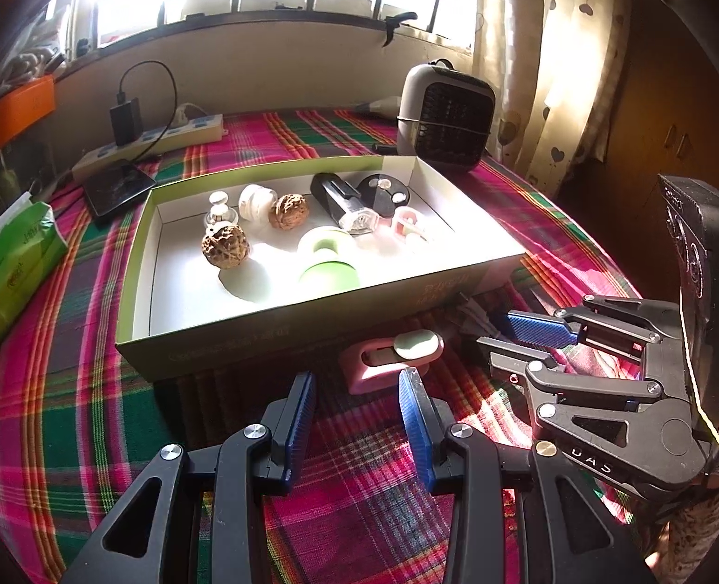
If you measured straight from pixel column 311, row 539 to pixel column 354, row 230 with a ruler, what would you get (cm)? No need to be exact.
About 19 centimetres.
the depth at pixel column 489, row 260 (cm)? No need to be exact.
It's about 16 centimetres away.
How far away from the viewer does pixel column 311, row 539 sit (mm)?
84 millimetres from the camera.
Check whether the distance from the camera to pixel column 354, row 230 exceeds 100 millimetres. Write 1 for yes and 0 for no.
1
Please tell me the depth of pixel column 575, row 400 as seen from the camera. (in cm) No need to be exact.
The depth is 9 centimetres.
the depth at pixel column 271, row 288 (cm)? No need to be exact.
Close to 17 centimetres.
